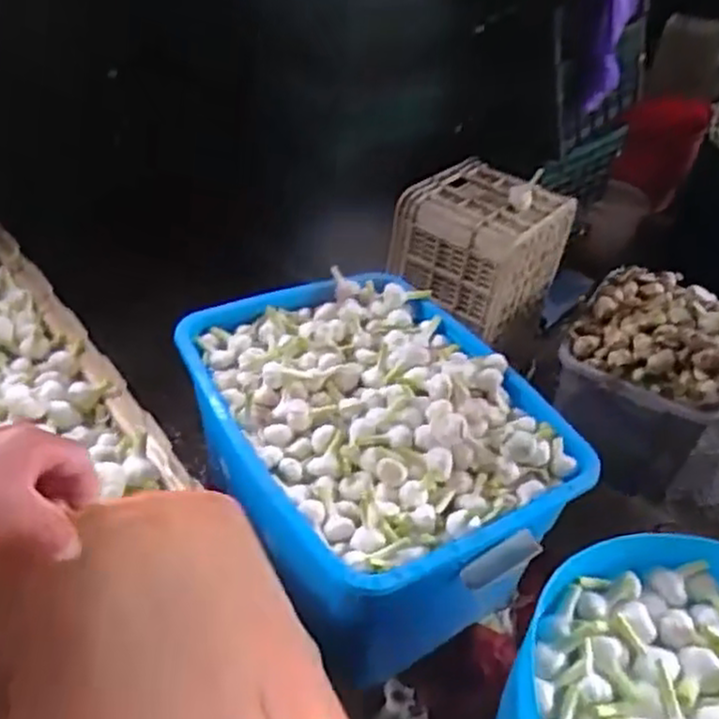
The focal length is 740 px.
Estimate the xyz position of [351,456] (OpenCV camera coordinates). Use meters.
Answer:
(-0.012, 0.153, 1.162)

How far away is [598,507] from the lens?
5.606 ft

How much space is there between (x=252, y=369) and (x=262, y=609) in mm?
872

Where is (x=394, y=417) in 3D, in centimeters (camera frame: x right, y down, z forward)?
(5.8, 9.4, 120.3)

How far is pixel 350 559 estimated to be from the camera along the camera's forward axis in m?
1.013

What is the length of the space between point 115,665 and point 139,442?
92.9cm

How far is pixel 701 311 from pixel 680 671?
840mm

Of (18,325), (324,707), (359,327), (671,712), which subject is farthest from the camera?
(18,325)

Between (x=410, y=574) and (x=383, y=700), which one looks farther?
(x=383, y=700)

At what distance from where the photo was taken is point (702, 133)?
2.232 metres

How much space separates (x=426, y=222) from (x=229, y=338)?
50.7 cm

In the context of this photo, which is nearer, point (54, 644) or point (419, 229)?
point (54, 644)

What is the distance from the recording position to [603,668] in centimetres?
92.0

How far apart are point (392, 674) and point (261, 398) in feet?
1.733

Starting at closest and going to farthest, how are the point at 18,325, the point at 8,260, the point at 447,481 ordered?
the point at 447,481 → the point at 18,325 → the point at 8,260

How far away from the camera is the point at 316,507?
107.4 centimetres

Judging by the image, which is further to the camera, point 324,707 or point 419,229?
point 419,229

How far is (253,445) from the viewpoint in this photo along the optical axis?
1.187m

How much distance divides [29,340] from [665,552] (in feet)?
4.161

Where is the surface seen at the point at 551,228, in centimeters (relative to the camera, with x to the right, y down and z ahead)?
(42.7, -29.1, 162.5)

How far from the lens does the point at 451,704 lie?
4.101 feet

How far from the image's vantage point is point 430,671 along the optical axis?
128.4 cm

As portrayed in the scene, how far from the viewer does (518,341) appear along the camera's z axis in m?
2.150
